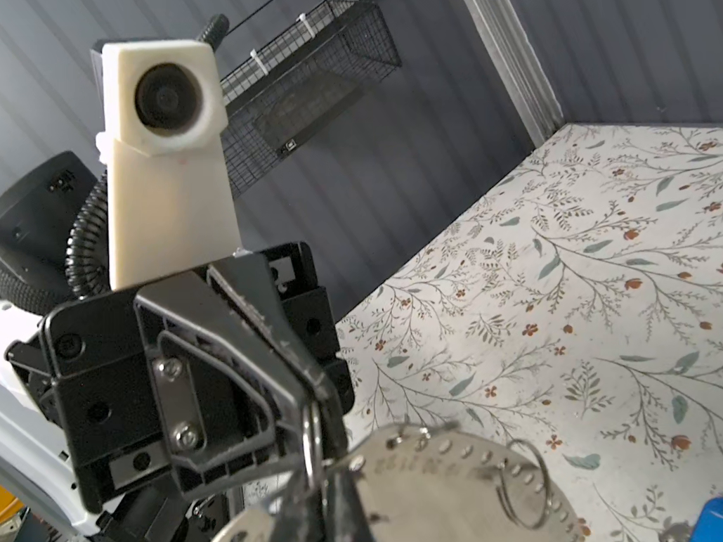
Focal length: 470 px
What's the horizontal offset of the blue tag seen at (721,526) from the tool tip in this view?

Maybe 0.24 meters right.

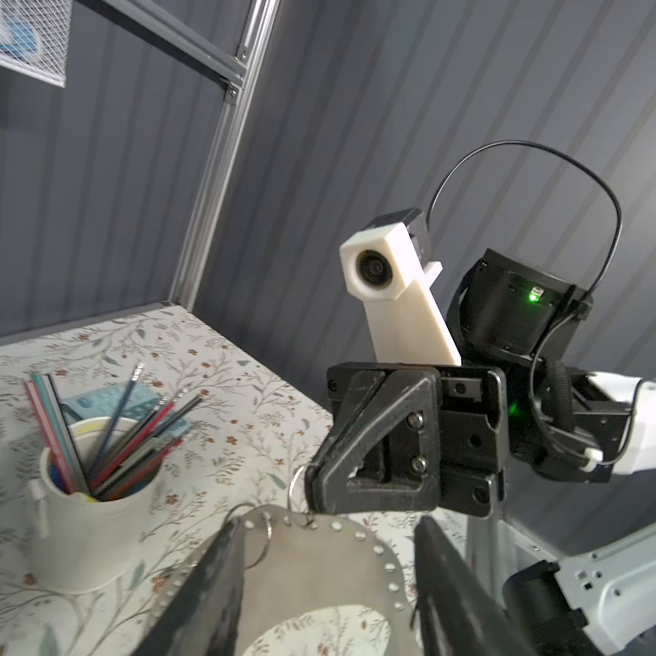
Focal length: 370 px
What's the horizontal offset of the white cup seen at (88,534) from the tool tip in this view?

Maybe 0.19 meters left.

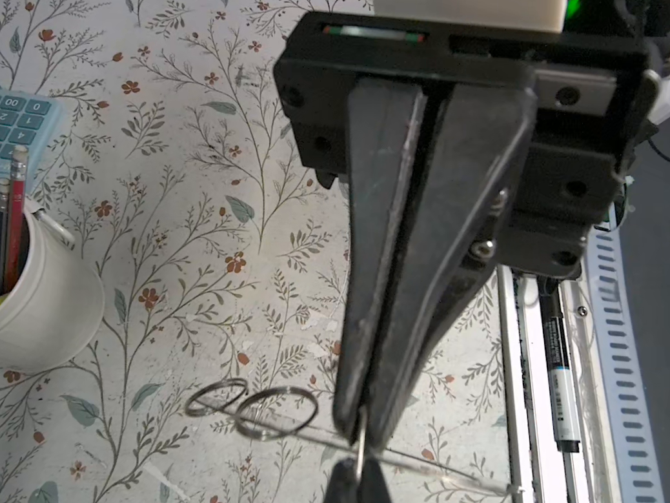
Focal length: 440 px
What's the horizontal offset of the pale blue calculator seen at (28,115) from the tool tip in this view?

Maybe 0.29 meters left.

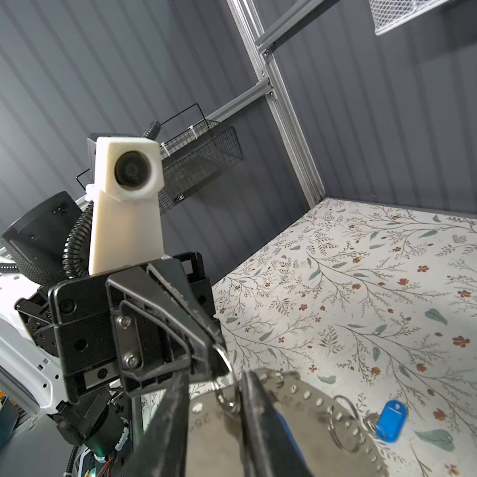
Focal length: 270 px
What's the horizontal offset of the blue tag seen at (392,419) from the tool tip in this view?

Maybe 0.21 meters right.

